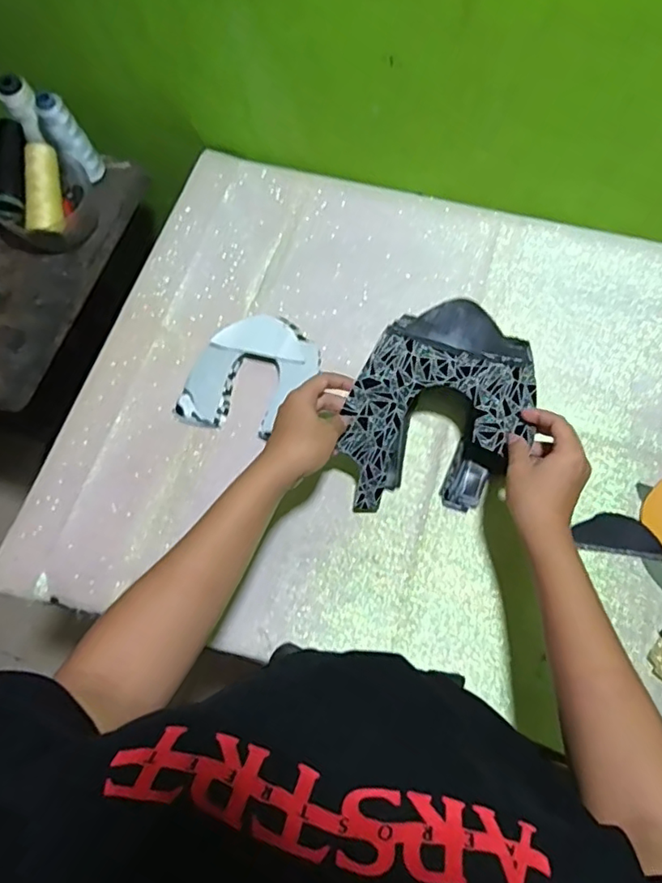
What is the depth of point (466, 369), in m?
0.540
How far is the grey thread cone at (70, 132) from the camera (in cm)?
75.6
